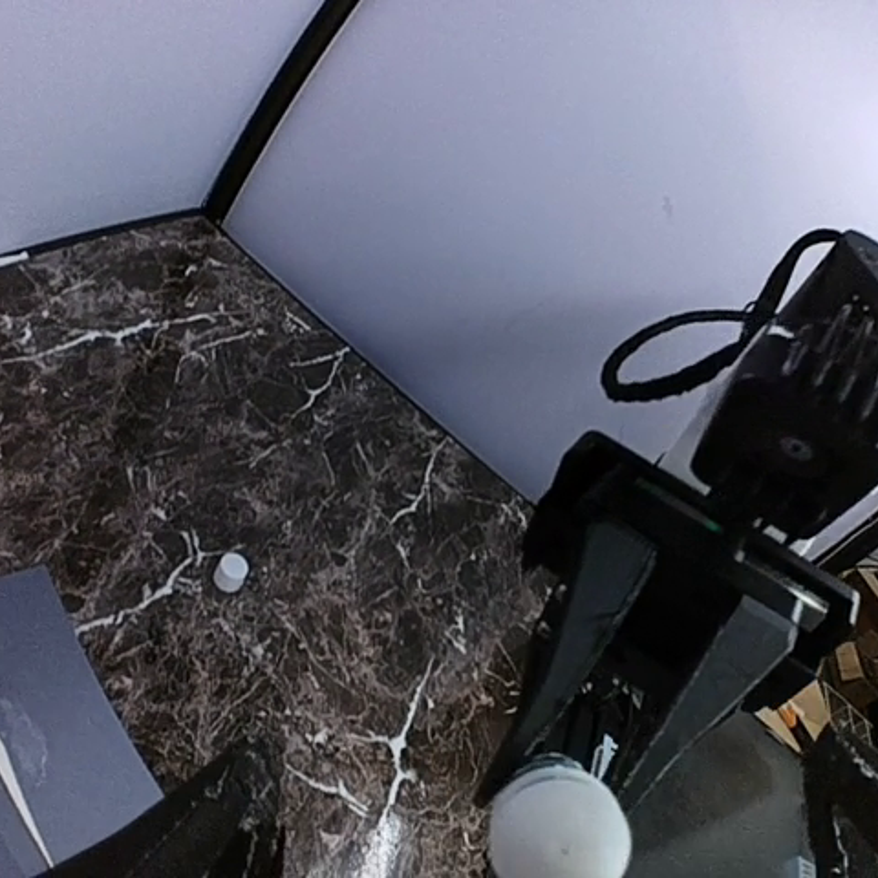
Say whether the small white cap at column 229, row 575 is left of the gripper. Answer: yes
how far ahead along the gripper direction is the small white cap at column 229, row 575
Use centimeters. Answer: 29.3
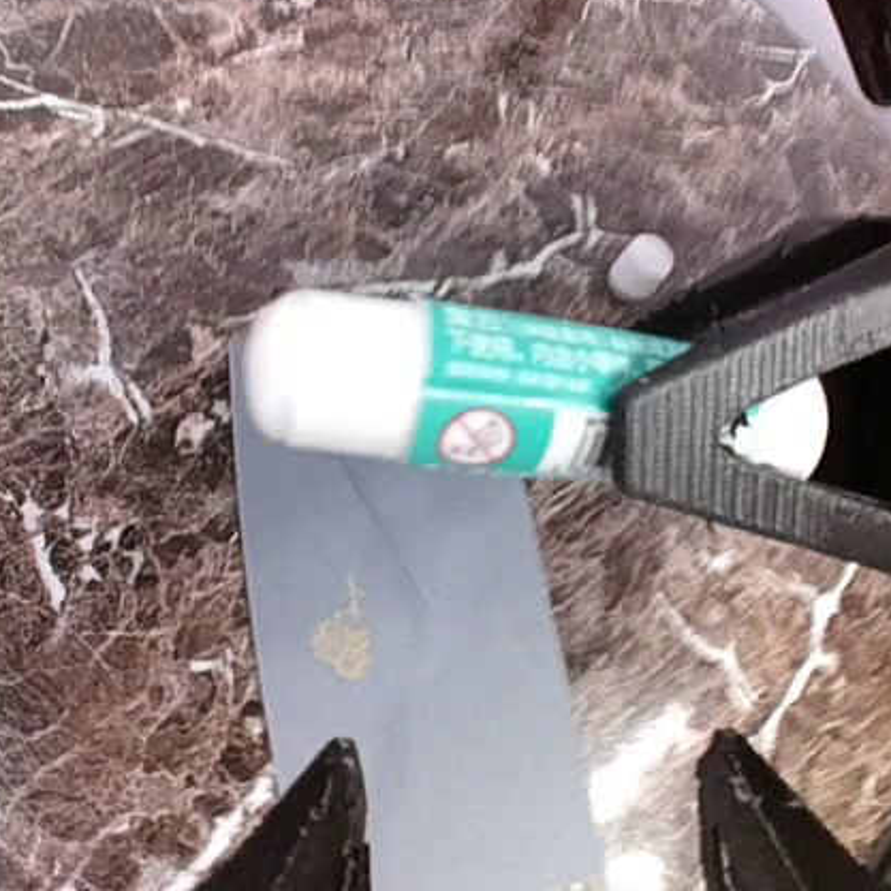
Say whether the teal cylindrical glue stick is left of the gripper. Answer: yes
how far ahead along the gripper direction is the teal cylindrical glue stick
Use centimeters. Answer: 1.9
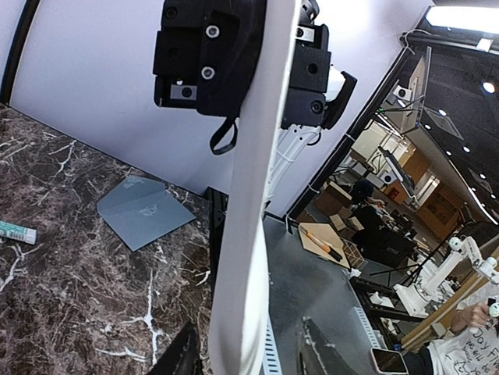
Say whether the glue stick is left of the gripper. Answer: yes
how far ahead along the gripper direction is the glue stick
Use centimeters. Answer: 17.7
